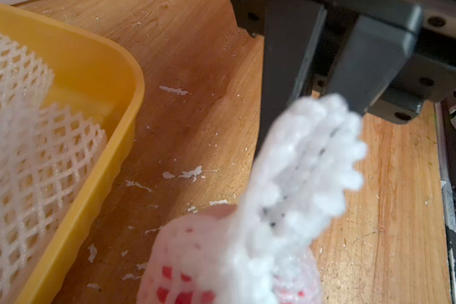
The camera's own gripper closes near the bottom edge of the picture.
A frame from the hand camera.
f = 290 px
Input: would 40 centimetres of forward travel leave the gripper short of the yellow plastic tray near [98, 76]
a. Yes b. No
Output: b. No
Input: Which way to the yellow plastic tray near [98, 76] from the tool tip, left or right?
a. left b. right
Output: a. left
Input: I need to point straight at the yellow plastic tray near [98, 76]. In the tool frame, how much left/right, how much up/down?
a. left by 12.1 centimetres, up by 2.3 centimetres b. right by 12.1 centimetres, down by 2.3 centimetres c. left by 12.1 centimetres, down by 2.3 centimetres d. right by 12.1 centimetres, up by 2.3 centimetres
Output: a. left by 12.1 centimetres, up by 2.3 centimetres
